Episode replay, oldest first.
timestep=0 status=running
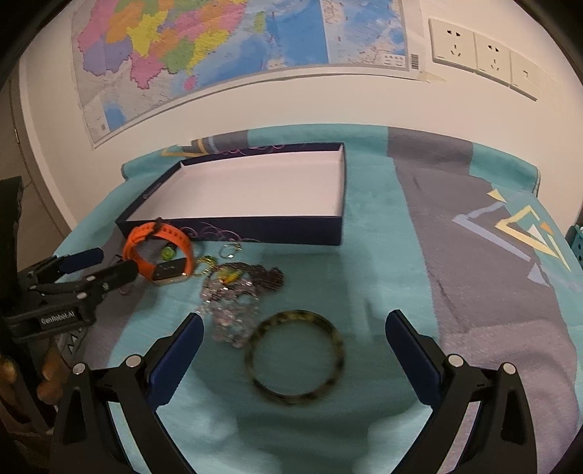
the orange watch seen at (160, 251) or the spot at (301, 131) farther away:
the spot at (301, 131)
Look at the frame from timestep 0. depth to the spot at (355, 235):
202 mm
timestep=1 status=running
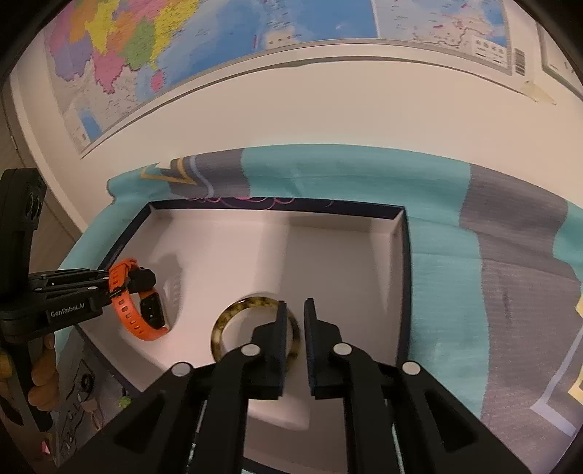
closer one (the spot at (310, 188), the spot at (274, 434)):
the spot at (274, 434)
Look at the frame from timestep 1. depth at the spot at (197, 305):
169 mm
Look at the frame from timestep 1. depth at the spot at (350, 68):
147 mm
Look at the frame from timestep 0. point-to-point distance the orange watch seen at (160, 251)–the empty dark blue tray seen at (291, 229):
158 mm
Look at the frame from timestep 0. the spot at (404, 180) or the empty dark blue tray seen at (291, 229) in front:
the empty dark blue tray seen at (291, 229)
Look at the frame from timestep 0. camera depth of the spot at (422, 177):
257 mm
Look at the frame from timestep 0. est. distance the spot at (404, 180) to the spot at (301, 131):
203 mm
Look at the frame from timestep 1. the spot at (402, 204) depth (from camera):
208 mm
